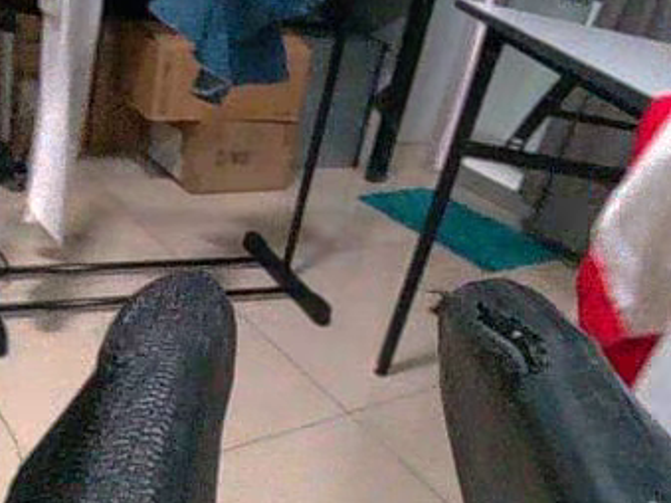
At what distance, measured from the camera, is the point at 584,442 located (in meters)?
0.067

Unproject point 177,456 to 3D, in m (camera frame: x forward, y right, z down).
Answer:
(0.064, -0.013, 0.016)

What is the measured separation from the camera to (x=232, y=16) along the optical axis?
132.9cm

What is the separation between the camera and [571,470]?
6.6cm

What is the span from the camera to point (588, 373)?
7.5 centimetres

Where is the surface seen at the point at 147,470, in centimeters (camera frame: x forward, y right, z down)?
(6.2, -1.5, 1.7)

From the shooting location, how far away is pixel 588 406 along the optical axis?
0.070 meters

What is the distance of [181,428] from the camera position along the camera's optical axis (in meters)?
0.067

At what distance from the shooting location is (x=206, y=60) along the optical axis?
4.110 ft

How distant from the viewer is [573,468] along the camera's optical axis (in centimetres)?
6.6

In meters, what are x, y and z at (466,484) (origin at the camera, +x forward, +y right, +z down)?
(0.088, 0.014, 0.025)

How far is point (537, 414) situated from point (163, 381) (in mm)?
33

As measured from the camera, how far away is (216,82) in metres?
1.318

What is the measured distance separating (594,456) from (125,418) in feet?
0.124
